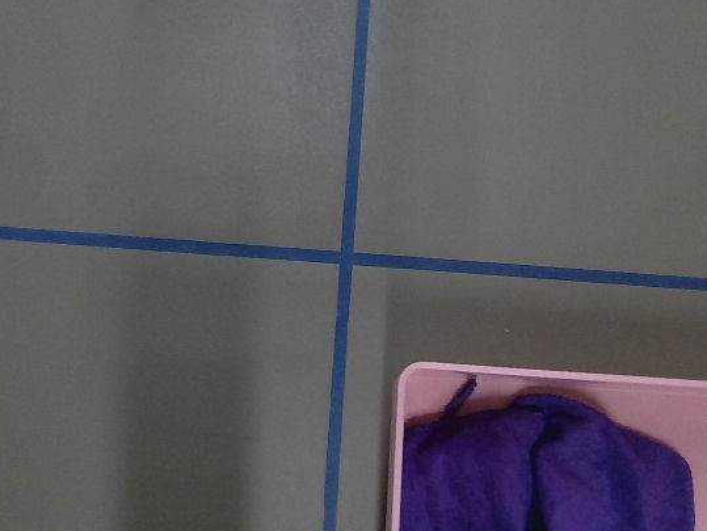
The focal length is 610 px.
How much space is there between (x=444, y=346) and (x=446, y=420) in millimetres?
54

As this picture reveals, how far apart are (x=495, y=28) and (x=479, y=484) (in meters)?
0.356

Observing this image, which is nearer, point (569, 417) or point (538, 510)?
point (538, 510)

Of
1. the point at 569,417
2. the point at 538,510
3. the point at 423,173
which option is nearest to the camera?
the point at 538,510

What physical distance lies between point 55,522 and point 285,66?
0.383 meters

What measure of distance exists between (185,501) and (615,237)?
38.4cm

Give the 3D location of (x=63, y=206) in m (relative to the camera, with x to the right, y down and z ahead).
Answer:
(-0.222, -0.045, 0.463)

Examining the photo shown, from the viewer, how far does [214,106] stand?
18.87 inches

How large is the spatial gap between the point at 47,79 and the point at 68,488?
31.3 cm

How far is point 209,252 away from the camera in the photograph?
46.3 centimetres

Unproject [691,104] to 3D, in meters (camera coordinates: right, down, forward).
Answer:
(0.278, -0.133, 0.500)

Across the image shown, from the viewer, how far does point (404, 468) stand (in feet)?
1.391

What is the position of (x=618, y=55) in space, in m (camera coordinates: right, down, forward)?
(0.219, -0.174, 0.503)

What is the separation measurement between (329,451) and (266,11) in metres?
0.352

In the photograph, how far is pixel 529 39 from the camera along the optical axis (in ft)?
1.644

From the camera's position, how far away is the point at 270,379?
45.3 cm

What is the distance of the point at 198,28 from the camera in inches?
19.21

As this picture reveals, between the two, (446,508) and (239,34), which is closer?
(446,508)

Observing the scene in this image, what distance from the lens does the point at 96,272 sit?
1.499 feet

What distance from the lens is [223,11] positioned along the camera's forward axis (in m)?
0.491

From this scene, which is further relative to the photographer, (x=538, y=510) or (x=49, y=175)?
(x=49, y=175)

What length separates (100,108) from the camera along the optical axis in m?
0.475

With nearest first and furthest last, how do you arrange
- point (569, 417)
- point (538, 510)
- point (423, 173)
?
point (538, 510) → point (569, 417) → point (423, 173)
